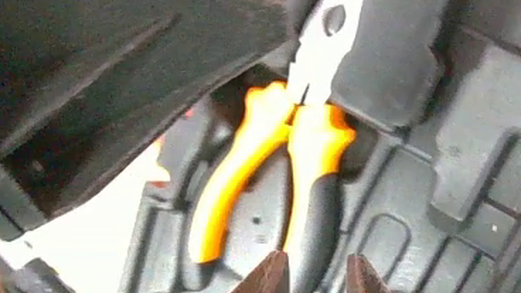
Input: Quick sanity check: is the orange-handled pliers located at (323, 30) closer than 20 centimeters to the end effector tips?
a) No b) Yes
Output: b) Yes
